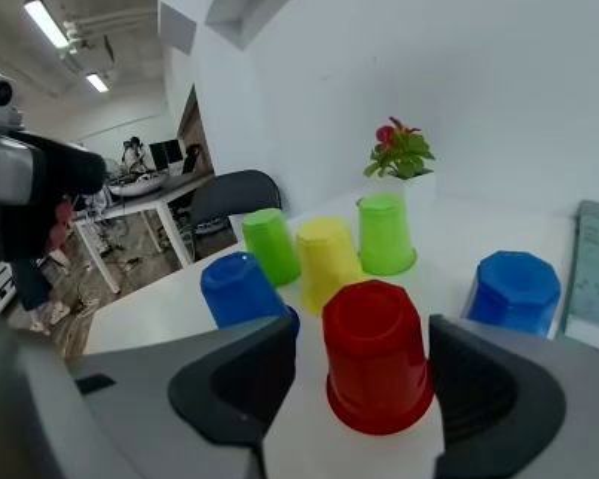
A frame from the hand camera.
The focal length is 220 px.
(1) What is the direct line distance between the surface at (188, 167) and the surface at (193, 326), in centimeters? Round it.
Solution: roughly 332 centimeters
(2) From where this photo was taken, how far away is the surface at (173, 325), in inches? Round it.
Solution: roughly 10 inches
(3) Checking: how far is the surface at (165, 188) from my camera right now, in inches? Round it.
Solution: roughly 55 inches
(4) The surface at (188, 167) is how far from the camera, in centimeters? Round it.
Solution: roughly 303 centimeters
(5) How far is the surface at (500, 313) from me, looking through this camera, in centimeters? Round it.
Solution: roughly 8 centimeters
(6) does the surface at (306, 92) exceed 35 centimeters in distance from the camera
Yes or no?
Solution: yes
